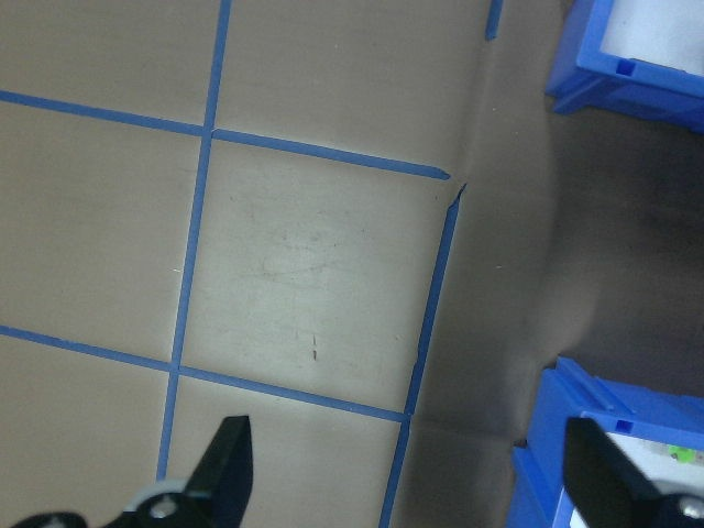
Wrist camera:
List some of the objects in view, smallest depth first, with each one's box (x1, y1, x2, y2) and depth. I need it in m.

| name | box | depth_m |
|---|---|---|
| blue plastic bin | [547, 0, 704, 133] | 0.343 |
| blue plastic bin | [506, 359, 704, 528] | 0.409 |
| green object | [669, 446, 696, 464] | 0.417 |

